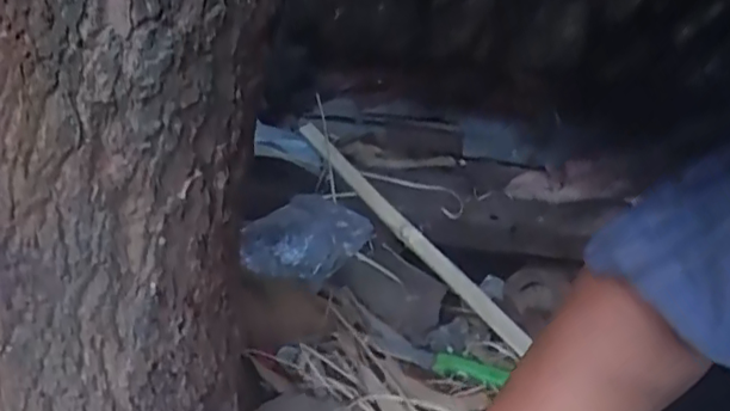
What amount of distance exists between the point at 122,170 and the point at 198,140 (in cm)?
3.7

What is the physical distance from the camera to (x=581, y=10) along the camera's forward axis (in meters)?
1.062

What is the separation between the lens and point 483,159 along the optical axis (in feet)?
3.001

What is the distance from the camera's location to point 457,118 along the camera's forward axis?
999 millimetres

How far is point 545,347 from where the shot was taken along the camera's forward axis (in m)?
0.407

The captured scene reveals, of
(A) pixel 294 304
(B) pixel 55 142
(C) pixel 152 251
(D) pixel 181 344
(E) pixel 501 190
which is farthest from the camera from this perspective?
(E) pixel 501 190

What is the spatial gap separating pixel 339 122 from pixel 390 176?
0.478 feet

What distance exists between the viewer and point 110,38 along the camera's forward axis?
11.11 inches

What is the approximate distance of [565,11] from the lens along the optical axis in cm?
105.5

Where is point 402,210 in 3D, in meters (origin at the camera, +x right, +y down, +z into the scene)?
(0.042, 0.006, 0.769)

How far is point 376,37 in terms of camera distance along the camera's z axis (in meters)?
0.896

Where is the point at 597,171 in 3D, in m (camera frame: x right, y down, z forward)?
(0.275, -0.040, 0.813)

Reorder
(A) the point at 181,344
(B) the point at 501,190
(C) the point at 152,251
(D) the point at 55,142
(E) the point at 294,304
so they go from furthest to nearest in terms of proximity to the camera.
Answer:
(B) the point at 501,190 → (E) the point at 294,304 → (A) the point at 181,344 → (C) the point at 152,251 → (D) the point at 55,142

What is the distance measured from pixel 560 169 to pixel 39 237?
0.659 meters

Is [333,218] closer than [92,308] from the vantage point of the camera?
No

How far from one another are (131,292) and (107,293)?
1.2cm

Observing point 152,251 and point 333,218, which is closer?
point 152,251

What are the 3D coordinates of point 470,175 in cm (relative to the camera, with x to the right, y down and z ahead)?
(13.4, -3.9, 86.8)

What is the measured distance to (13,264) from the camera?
0.319 meters

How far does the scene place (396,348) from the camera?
27.74 inches

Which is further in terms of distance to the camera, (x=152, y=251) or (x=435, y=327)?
(x=435, y=327)

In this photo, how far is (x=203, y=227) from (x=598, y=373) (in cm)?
23.0

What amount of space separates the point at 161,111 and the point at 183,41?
32 mm
